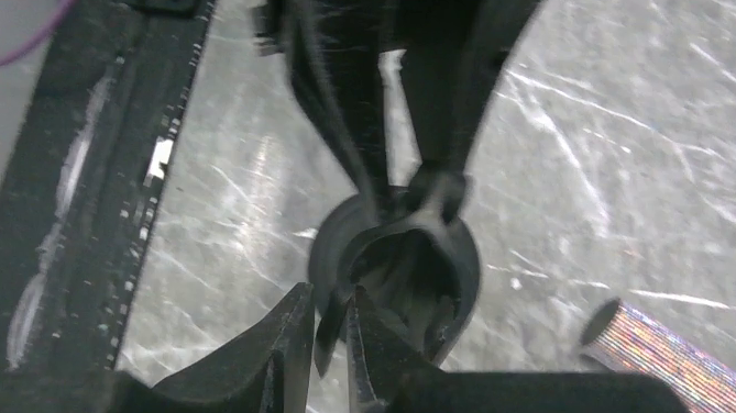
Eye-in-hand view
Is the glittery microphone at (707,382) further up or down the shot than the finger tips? down
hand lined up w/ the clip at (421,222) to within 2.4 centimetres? no
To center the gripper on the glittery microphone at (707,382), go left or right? right
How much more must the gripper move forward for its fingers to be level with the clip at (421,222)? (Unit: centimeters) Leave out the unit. 1.0
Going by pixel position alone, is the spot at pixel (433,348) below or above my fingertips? below
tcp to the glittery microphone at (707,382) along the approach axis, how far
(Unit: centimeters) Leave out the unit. 2.9
